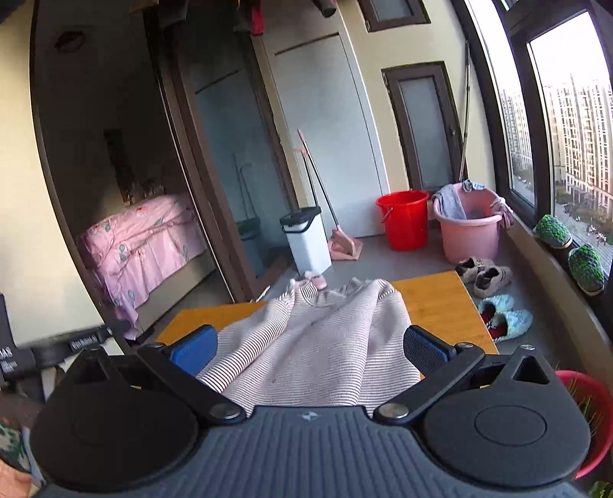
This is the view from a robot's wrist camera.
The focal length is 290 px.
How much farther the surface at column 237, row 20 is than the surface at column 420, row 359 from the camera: 0.893 meters.
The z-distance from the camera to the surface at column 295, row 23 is 1.497 meters.
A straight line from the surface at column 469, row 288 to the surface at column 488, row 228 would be 0.330 meters long.
